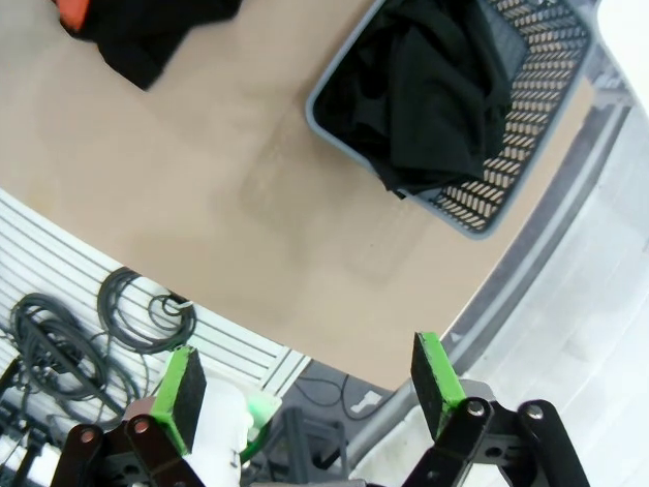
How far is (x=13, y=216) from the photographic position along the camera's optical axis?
507 millimetres

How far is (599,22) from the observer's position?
1.413 ft

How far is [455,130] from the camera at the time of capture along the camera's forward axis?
0.273 metres

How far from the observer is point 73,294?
0.572 m

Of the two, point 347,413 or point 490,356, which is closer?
point 490,356

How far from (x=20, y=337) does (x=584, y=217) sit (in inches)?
79.57

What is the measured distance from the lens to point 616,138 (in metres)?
1.411

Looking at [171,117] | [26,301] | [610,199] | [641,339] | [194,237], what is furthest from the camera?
[610,199]

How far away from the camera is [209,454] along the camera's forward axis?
542 mm

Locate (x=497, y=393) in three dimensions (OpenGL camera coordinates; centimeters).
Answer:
(74.1, -63.8, -140.6)

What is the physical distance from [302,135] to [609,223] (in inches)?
60.37

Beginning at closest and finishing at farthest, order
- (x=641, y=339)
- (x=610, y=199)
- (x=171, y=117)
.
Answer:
(x=171, y=117) < (x=641, y=339) < (x=610, y=199)

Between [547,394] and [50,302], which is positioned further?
[547,394]

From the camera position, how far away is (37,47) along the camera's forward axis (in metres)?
0.323

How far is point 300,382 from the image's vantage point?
5.240 feet

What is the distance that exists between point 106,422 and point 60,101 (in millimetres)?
633

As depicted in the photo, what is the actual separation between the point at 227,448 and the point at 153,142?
0.511 metres

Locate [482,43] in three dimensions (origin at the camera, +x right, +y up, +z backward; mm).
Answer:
(126, 161, -255)

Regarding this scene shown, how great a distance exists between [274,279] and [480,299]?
55.33 inches

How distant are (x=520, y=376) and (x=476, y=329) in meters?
0.347

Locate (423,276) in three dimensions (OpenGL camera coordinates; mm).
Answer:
(136, -45, -505)

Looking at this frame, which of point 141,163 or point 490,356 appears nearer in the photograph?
point 141,163

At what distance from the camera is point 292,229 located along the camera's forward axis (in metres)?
0.454
